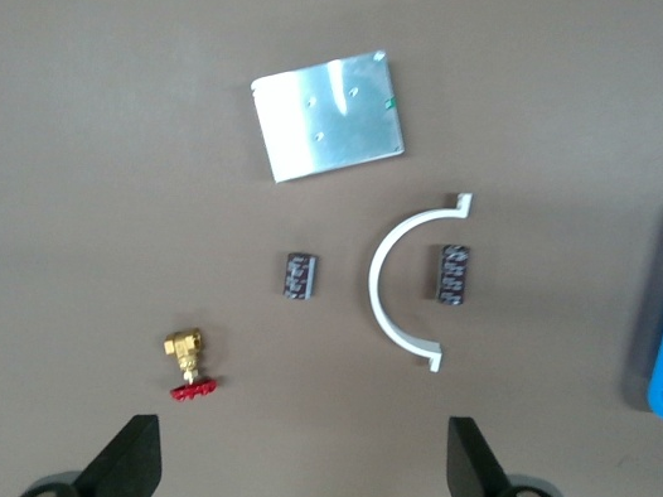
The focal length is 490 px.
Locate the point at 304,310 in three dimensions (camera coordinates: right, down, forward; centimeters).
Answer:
(-3.1, 7.1, 55.7)

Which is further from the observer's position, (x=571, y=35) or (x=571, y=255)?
(x=571, y=255)

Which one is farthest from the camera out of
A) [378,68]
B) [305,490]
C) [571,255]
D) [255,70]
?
[305,490]

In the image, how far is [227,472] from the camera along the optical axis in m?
0.598

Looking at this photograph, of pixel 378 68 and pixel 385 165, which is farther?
pixel 385 165

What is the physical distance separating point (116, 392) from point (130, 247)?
0.588 ft

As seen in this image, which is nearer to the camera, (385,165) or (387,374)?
(385,165)

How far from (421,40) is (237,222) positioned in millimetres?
270

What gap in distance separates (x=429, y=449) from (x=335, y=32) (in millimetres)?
488

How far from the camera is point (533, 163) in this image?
52.3 cm

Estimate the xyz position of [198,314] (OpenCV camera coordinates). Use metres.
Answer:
(-0.152, 0.076, 0.559)

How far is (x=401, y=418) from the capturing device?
58.2 centimetres

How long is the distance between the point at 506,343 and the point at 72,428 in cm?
53.0

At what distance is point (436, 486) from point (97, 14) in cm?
65.7

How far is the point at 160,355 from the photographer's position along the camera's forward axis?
22.39 inches

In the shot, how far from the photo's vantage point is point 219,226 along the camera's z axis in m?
0.539

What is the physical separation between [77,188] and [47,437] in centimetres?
31.0

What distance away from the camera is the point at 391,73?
0.507 meters

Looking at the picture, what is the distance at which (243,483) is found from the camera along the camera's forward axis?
60.1cm

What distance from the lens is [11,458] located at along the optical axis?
1.955 feet

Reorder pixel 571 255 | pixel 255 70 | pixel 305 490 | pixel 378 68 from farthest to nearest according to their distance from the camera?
1. pixel 305 490
2. pixel 571 255
3. pixel 255 70
4. pixel 378 68

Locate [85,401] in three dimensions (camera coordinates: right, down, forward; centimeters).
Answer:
(-29.6, 18.4, 58.1)

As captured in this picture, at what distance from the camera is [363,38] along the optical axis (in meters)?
0.501
